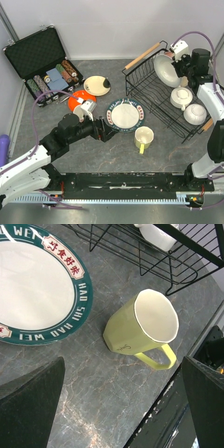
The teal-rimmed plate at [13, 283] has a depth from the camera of 29.4 centimeters.
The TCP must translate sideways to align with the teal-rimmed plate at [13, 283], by 16.2 centimeters left.
